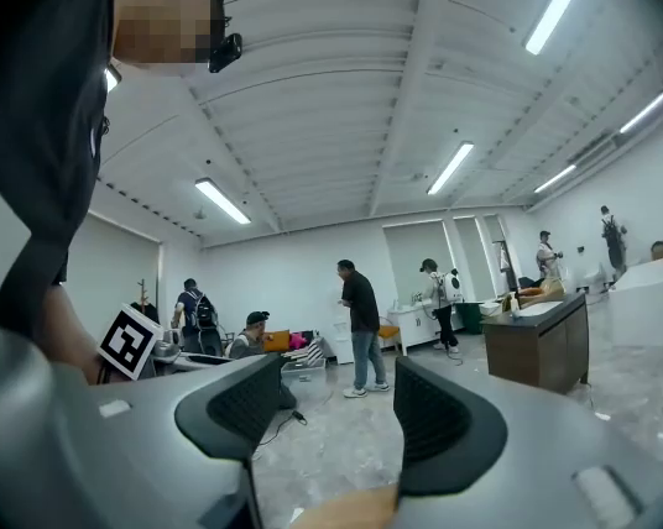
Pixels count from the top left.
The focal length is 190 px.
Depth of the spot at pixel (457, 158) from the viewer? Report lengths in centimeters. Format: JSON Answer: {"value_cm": 191.3}
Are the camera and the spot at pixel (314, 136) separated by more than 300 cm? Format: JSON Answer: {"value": false}
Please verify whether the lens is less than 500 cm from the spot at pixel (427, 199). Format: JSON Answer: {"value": true}
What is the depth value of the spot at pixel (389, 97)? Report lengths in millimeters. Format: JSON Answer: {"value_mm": 1434}
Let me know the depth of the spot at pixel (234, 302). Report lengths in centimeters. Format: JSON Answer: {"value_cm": 358.1}
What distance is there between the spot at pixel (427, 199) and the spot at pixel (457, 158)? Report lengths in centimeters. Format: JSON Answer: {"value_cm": 179.2}
